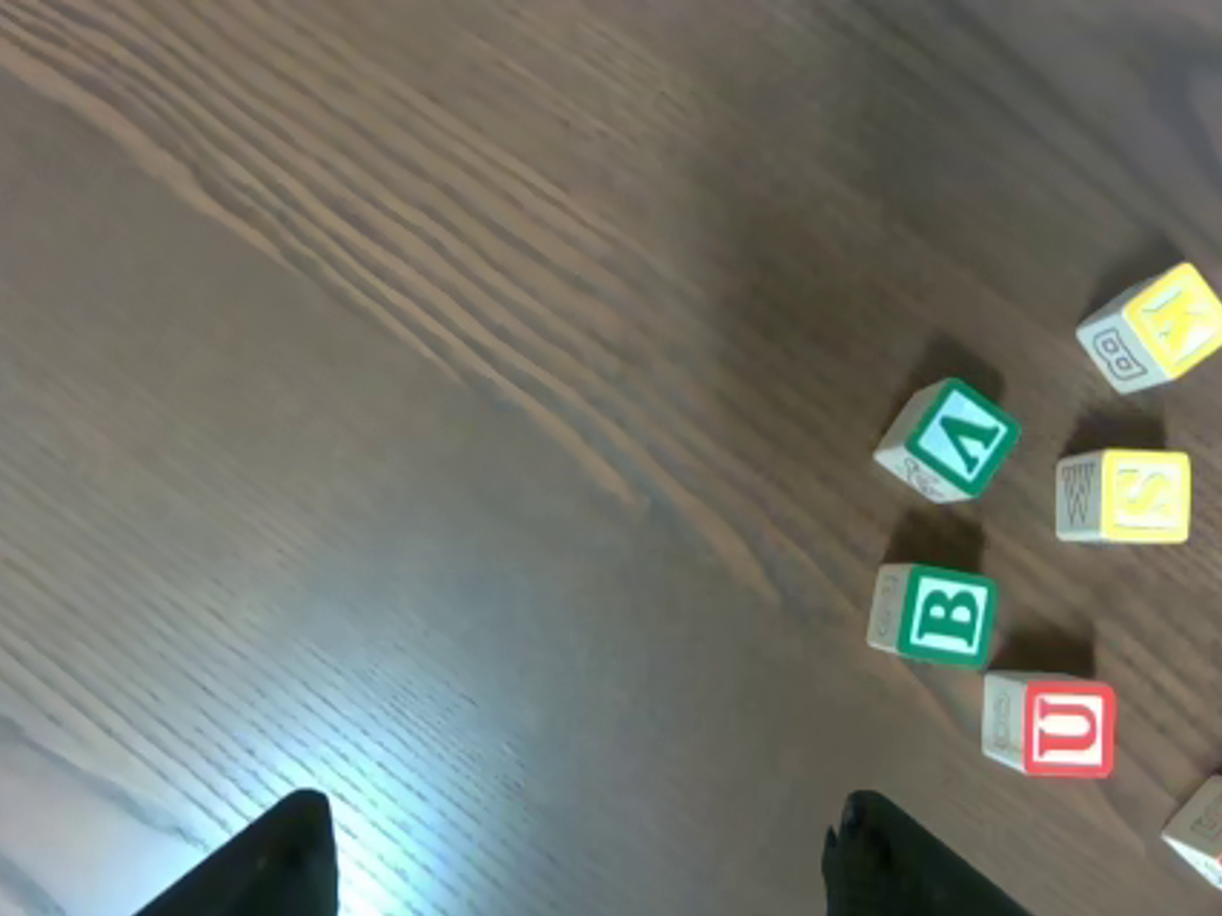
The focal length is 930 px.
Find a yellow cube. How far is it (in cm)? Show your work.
Position in the image: (1126, 488)
Opposite edges: (1123, 450), (1123, 542)
Apparent size = 542 − 450 = 92 px
Actual size ≈ 3.0 cm
Depth = focal length × actual size ÷ apparent size = 930 × 3.0 ÷ 92 = 30.3 cm
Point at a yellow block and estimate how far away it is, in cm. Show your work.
Position in the image: (1183, 324)
Opposite edges: (1152, 281), (1205, 356)
Apparent size = √((1205 − 1152)² + (356 − 281)²) = 92 px
Actual size ≈ 3.1 cm
Depth = focal length × actual size ÷ apparent size = 930 × 3.1 ÷ 92 = 31.3 cm
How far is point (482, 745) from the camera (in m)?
0.33
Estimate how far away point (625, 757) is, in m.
0.33
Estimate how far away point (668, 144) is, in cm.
34.1
